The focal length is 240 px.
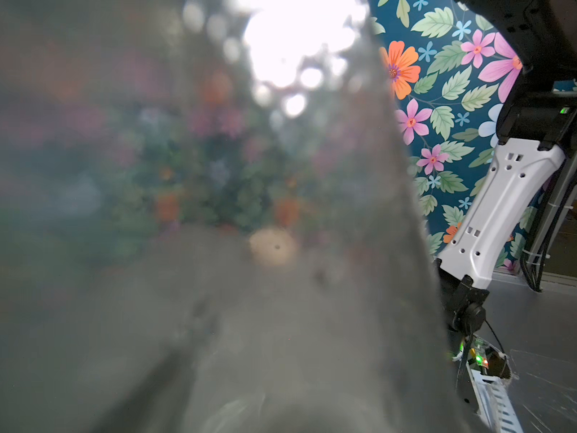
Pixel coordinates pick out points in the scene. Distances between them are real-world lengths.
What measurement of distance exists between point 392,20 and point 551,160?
0.443 metres

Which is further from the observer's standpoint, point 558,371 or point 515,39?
point 558,371

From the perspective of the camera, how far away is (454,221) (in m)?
0.642

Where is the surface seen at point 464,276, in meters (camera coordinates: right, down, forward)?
(0.247, 0.078, 0.328)

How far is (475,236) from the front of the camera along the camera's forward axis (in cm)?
32.0

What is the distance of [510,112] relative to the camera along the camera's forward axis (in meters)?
0.302

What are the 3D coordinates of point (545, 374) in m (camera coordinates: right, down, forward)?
(0.440, 0.252, 0.393)

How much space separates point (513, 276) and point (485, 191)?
1.649ft

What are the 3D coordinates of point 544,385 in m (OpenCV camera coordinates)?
(0.418, 0.258, 0.376)

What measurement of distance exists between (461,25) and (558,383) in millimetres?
652

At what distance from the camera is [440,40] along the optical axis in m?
0.519

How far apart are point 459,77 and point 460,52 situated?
4.5 centimetres

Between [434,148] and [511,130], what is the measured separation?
0.310 metres

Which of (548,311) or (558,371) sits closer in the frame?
(558,371)

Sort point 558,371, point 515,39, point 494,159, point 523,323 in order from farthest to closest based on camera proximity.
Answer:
point 523,323
point 558,371
point 494,159
point 515,39

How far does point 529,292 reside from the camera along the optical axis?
57.8 centimetres

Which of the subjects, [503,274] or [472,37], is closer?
[472,37]

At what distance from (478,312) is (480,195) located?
0.517 ft

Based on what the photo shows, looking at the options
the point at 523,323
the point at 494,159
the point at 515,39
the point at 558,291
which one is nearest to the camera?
the point at 515,39

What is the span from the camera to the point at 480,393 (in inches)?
14.43

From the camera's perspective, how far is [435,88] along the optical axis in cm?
55.1

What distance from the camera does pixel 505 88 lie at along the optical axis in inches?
20.18

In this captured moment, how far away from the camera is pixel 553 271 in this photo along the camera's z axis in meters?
0.622
